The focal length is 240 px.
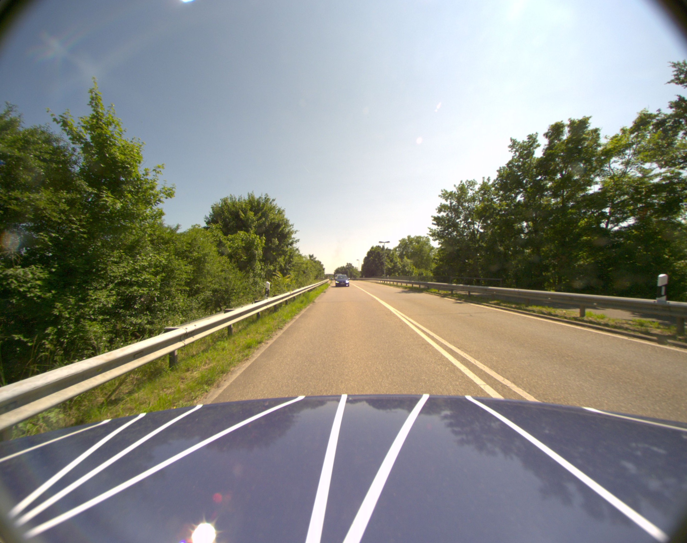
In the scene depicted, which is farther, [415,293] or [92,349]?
[415,293]

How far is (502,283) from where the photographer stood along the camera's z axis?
16600 mm

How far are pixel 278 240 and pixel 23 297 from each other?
1269cm

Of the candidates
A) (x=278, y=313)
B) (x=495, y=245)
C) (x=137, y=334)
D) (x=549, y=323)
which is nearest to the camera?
(x=137, y=334)

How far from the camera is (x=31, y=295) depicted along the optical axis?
3.23m

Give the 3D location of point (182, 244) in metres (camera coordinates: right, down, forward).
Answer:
(-4.45, -0.81, 6.62)

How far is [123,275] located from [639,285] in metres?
17.9

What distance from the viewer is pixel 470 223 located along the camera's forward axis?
73.5 feet

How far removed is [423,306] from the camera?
12058mm

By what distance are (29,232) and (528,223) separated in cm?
1936

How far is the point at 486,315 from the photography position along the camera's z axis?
9324mm

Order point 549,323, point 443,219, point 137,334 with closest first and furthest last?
point 137,334, point 549,323, point 443,219

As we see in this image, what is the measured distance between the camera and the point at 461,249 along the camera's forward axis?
2132 centimetres

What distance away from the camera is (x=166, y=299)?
583 cm

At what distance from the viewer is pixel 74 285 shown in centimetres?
394

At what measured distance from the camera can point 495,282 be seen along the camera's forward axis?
18035mm

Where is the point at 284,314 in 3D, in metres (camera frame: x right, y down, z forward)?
(-2.22, 1.47, 8.85)

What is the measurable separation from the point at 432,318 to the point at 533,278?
1001cm

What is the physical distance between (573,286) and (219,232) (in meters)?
18.1

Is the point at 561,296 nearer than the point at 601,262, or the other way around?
the point at 601,262

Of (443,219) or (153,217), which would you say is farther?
(443,219)

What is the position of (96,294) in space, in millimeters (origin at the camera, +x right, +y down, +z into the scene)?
(-4364, 358, 4243)

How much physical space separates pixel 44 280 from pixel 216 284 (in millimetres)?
4847
